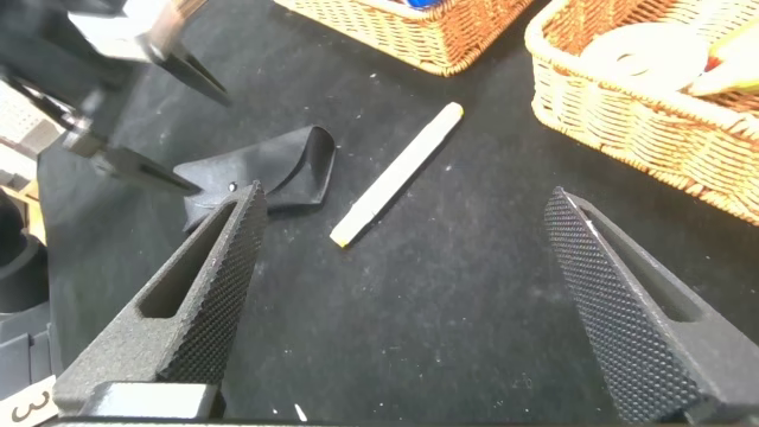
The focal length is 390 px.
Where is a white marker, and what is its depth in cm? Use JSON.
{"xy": [431, 136], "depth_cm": 32.1}
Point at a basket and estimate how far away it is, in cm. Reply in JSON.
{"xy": [678, 135], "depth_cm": 20.8}
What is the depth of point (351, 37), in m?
0.454
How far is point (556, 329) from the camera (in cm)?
22.1
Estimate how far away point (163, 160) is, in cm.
48.9
